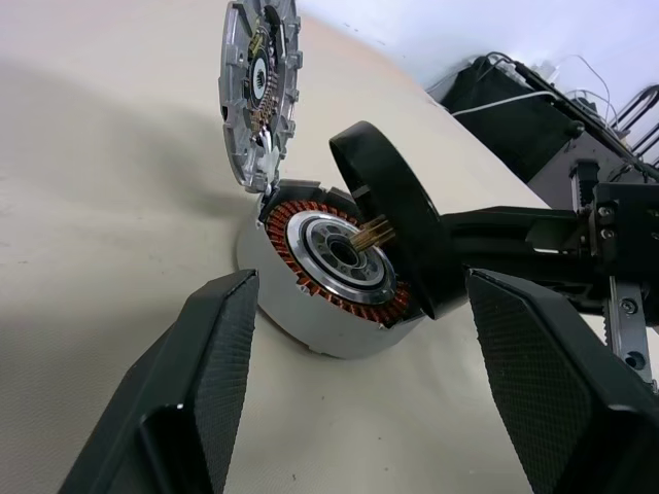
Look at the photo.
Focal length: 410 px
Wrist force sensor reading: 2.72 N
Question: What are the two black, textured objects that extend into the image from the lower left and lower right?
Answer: Gripper fingers

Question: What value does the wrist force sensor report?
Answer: The wrist force sensor reports a value of 2.72 N.

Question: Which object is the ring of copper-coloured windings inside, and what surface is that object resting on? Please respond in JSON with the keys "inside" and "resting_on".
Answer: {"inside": "round grey metal casing", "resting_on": "cream tabletop"}

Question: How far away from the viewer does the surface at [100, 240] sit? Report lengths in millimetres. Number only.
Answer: 152

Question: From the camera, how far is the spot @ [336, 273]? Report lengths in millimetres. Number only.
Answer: 173

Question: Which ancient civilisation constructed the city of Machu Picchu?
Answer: The Inca civilisation

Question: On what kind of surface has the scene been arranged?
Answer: The scene is arranged on a smooth, cream-coloured tabletop.

